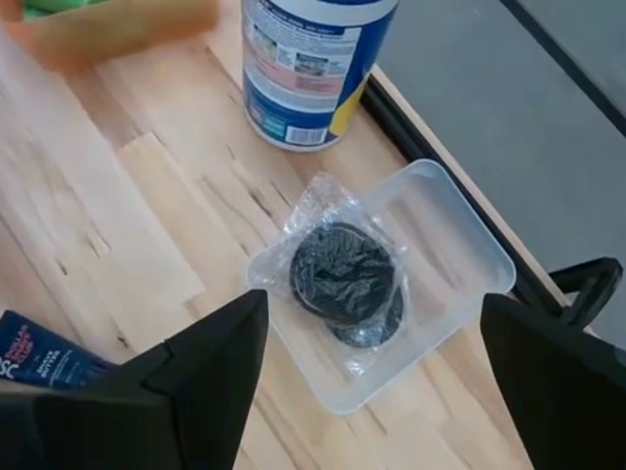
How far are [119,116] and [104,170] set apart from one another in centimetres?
5.4

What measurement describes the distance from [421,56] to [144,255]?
153.0 centimetres

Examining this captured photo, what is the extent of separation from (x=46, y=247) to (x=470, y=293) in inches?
14.39

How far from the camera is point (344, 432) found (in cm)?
33.7

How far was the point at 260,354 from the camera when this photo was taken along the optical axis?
0.341 ft

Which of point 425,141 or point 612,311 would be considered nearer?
point 425,141

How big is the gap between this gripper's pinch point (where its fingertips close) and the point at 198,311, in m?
0.27

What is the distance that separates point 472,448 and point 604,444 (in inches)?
13.11

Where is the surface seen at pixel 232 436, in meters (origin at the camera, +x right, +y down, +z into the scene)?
(-0.016, 0.040, 0.084)

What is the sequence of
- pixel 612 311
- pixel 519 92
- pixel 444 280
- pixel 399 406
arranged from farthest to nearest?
pixel 519 92, pixel 612 311, pixel 444 280, pixel 399 406

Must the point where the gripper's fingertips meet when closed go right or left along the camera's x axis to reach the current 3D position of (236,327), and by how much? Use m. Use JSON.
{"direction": "left", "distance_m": 0.031}

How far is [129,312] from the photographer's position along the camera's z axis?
343mm

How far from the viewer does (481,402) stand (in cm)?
35.9

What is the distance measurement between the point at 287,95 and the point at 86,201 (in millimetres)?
192

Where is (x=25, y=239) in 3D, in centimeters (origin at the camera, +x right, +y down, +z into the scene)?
(-23.0, 0.4, 34.9)

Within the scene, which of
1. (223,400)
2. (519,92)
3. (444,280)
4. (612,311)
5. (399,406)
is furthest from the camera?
(519,92)

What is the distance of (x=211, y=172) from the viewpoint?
0.39 meters

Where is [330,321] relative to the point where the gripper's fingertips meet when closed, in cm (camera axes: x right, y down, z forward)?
(-0.2, 4.9, 22.5)

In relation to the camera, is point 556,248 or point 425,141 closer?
point 425,141

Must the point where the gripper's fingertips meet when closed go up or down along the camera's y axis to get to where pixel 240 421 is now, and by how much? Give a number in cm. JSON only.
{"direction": "down", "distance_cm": 1.9}

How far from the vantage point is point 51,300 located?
33.8 centimetres

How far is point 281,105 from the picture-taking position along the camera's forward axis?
1.113 feet

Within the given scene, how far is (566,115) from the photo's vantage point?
1627 mm

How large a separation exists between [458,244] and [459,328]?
79mm

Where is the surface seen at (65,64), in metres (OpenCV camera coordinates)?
(-0.221, -0.152, 0.390)

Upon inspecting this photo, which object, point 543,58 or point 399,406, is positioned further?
point 543,58

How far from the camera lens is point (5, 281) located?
33.8 cm
